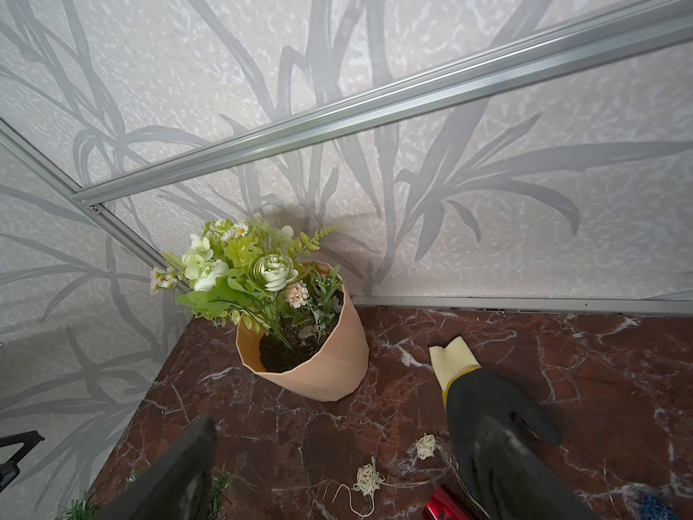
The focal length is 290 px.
How much is the distance from the spot at <425, 139> to the spot at <137, 28> (millimetres)? Format: JSON
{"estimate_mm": 394}
How much is the distance from the spot at <79, 260> to the spot at <143, 390> (millimetres)? Format: JSON
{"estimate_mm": 365}
How much is the distance from the spot at <91, 385> to the spot at <665, 478> (millimetres)? Format: JSON
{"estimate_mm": 1059}
Figure out whether the spot at <143, 390> or the spot at <137, 28> is nearer the camera. Format: JSON
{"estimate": "spot at <137, 28>"}
distance from camera to the spot at <91, 385> (millimetres)? Format: JSON
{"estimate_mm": 704}
Which one is less deep in the scene, the spot at <79, 260> or the spot at <425, 139>? Format: JSON
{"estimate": "spot at <425, 139>"}
Estimate the camera's range to the spot at <613, 229>. Use millimetres. Format: JSON
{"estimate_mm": 399}
How far from the camera would you say the spot at <665, 478> is (millimetres)? Format: JSON
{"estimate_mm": 337}
